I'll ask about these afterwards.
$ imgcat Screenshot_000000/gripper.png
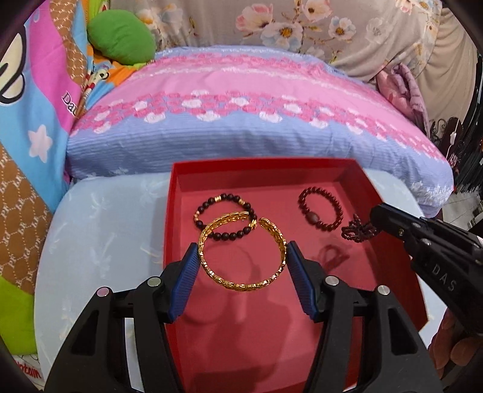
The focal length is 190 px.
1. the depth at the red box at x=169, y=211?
about 16 cm
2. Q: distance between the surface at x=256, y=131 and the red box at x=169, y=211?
about 18 cm
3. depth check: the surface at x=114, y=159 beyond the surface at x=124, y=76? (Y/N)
N
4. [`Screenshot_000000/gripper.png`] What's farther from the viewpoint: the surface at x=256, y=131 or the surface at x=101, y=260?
the surface at x=256, y=131
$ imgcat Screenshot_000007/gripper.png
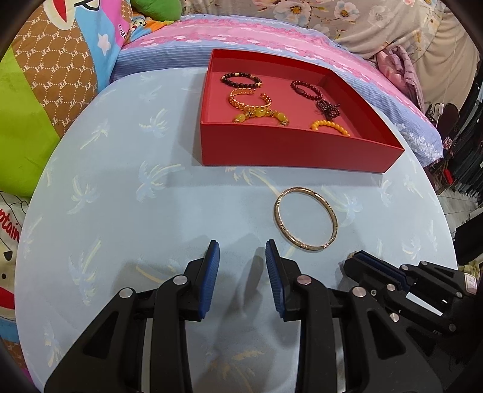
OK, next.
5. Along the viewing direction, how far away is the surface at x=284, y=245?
about 14 cm
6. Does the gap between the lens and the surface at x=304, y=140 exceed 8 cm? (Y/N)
Y
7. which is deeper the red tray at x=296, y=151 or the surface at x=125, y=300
the red tray at x=296, y=151
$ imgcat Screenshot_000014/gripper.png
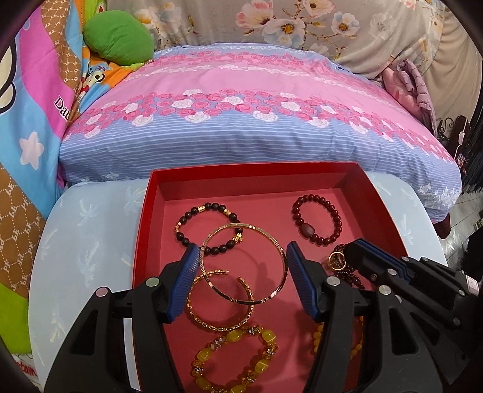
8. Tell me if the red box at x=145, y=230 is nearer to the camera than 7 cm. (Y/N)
N
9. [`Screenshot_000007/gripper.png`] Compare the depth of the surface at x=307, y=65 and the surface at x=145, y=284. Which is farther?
the surface at x=307, y=65
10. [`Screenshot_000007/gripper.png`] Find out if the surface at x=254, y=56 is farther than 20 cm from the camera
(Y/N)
Y
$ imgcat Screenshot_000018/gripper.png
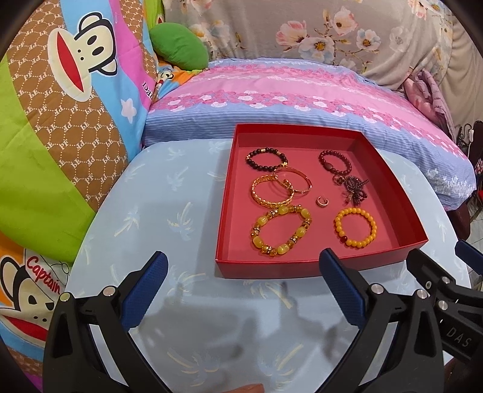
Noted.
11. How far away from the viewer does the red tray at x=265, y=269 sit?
about 15 cm
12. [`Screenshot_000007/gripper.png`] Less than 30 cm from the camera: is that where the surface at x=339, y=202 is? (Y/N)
Y
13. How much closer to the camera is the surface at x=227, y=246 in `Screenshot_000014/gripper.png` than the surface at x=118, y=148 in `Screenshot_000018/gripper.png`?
12 cm
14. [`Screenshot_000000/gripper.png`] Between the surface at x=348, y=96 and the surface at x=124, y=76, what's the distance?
about 74 cm
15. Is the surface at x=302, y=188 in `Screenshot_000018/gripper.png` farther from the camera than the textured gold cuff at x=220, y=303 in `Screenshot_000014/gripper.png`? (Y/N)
Y
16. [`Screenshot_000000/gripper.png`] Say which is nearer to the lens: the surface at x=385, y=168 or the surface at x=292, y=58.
the surface at x=385, y=168
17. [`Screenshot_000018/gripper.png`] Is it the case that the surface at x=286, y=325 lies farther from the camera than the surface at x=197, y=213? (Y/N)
N
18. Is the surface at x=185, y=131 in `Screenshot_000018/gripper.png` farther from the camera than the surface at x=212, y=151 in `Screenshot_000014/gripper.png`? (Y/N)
Y
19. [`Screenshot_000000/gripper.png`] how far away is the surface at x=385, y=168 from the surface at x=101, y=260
about 53 cm
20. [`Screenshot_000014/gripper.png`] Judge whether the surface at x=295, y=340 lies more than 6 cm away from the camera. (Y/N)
Y
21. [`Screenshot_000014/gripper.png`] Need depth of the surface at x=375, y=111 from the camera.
about 40 cm
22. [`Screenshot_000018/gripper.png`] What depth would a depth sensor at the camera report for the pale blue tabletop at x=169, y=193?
about 27 cm
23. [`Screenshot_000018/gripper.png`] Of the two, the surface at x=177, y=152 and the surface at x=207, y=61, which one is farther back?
the surface at x=207, y=61
